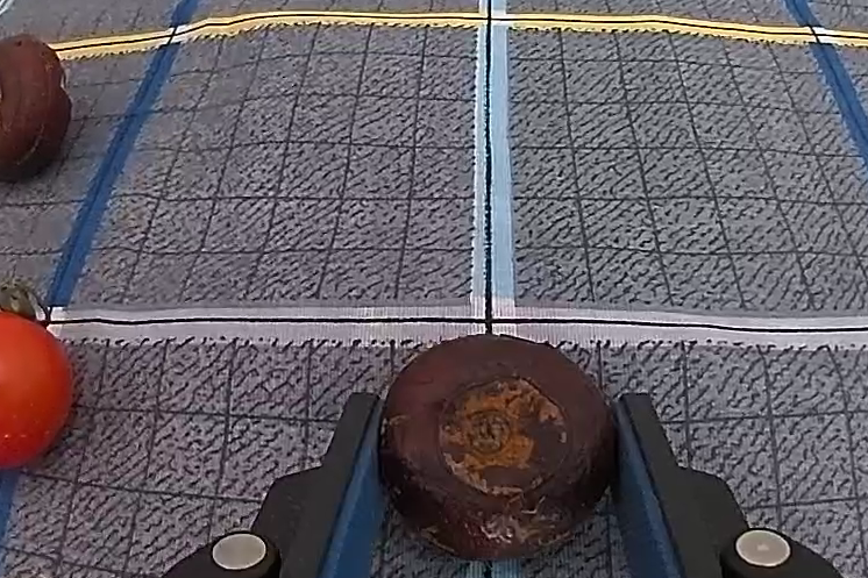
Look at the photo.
(1) Hey, can you tell me if the dark brown fruit near 498,447 is wider than 6 centimetres?
1) Yes
2) No
Solution: 2) No
(2) Where the dark brown fruit near 498,447 is the reference, is the red tomato near 0,368 right or left of it in the photo?
1) left
2) right
Solution: 1) left
